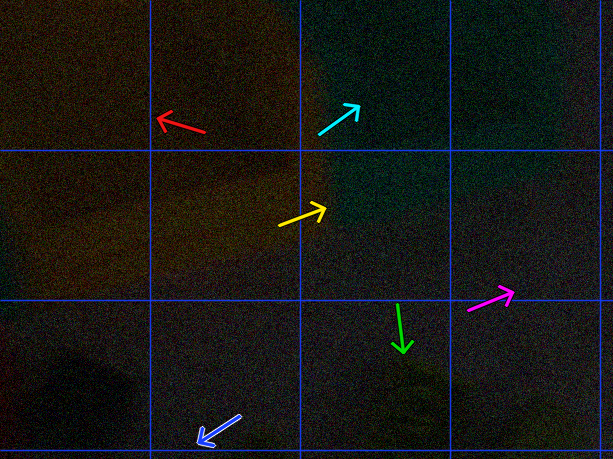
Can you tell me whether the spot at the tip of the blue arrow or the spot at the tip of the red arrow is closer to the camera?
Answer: the spot at the tip of the blue arrow
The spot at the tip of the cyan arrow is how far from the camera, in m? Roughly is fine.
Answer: 0.37 m
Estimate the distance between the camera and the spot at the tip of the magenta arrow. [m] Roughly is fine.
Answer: 0.33 m
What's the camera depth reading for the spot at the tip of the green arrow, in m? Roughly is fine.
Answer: 0.30 m
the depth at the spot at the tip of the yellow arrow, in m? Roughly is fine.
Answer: 0.28 m
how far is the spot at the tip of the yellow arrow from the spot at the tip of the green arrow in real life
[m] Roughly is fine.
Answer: 0.07 m
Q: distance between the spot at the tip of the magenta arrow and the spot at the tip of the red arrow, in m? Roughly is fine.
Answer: 0.18 m
